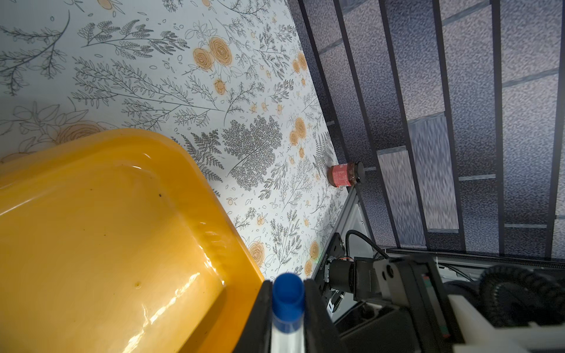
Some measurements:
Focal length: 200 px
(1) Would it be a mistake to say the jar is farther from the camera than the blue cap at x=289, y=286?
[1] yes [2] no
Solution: 2
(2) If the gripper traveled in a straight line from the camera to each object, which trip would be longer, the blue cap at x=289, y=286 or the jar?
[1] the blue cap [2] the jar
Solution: 2
